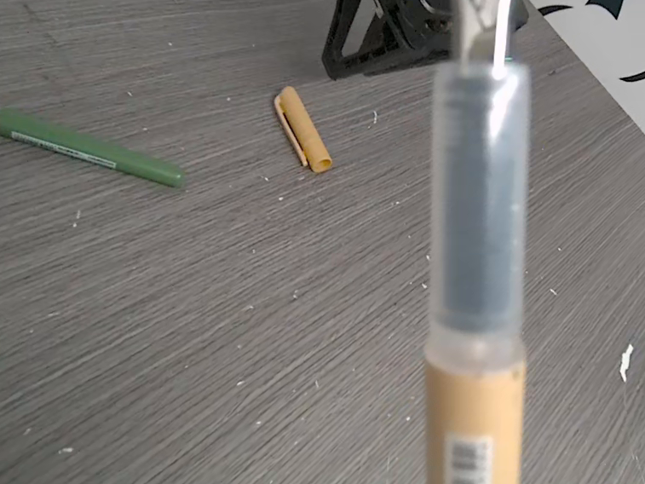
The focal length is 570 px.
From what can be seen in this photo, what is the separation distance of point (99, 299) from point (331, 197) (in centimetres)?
13.9

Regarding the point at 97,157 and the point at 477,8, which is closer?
the point at 477,8

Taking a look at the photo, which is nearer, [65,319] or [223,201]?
[65,319]

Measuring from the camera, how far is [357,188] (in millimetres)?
374

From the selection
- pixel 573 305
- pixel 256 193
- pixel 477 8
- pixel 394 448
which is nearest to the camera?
pixel 477 8

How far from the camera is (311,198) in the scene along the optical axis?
1.173ft

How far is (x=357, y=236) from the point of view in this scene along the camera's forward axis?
35.3 cm

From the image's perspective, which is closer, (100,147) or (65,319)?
(65,319)

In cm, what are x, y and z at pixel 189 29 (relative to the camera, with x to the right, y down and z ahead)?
(-7.8, -12.7, 39.8)

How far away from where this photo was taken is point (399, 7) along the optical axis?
27.6cm

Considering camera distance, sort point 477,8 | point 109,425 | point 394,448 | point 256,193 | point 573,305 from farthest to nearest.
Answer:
1. point 573,305
2. point 256,193
3. point 394,448
4. point 109,425
5. point 477,8

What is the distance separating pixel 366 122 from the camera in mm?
413

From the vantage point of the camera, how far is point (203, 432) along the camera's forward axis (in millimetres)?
265

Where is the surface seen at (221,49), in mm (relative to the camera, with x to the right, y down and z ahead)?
(-59, -117, 399)

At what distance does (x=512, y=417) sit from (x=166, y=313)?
0.816ft

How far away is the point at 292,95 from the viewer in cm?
38.1

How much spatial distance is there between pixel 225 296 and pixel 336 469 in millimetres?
97

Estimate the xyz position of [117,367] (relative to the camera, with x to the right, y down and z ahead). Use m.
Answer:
(-0.082, 0.050, 0.270)

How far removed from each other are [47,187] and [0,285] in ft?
0.17

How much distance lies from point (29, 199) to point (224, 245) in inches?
3.34

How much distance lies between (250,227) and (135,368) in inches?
3.68

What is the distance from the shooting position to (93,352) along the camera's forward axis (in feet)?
0.89

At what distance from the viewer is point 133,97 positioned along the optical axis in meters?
0.35
